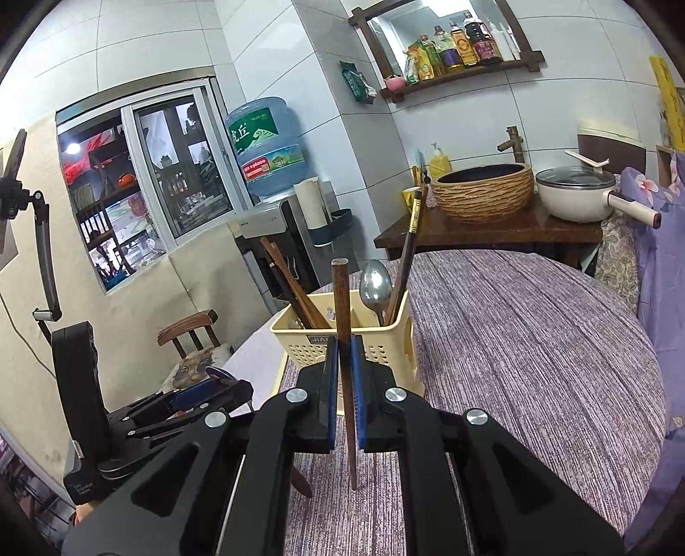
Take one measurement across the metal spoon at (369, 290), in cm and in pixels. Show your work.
True size ≈ 3.4 cm
Edge pixels: (359, 288), (390, 295)
Size in pixels = √((390 - 359)² + (295 - 288)²) = 32 px
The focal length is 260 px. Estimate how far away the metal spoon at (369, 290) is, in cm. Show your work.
Distance = focal length × true size / size in pixels = 260 × 3.4 / 32 = 27.6 cm
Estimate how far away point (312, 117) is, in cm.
89.5
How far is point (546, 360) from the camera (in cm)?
25.9
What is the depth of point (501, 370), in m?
0.284
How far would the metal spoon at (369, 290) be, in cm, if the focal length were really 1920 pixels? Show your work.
Distance = focal length × true size / size in pixels = 1920 × 3.4 / 32 = 204.0 cm
